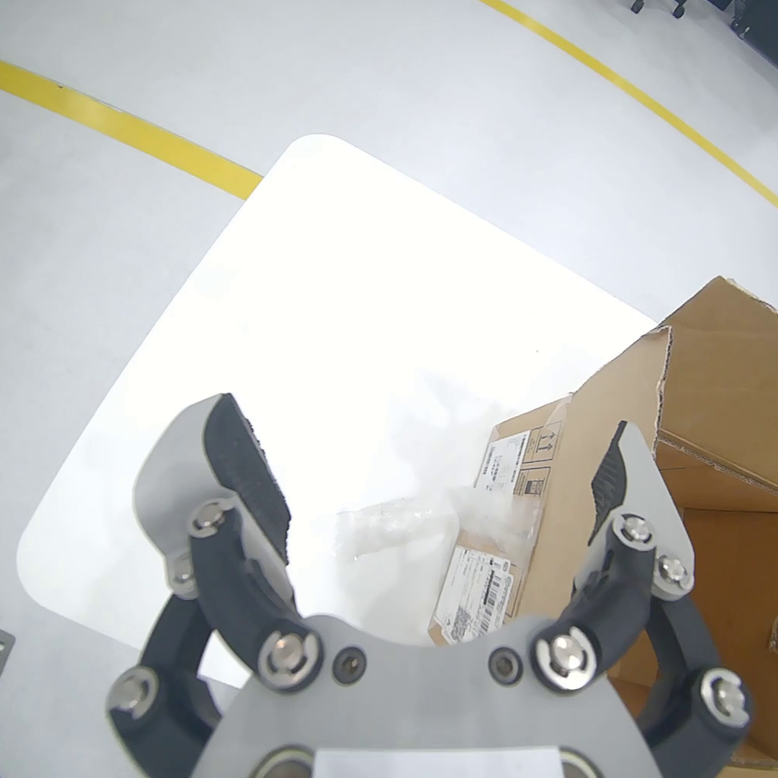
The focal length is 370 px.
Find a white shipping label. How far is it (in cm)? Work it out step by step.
Position in the image: (504, 455)
Opposite edges: (493, 490), (511, 436)
Span in the image = sqrt((511 - 493)^2 + (490 - 436)^2) = 57 px
Real span ≈ 5.8 cm
Distance = focal length * real span / span in the image = 370 * 5.8 / 57 = 37.6 cm
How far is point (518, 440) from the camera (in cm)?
36.1
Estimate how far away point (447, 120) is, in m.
1.294
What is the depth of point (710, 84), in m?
1.846
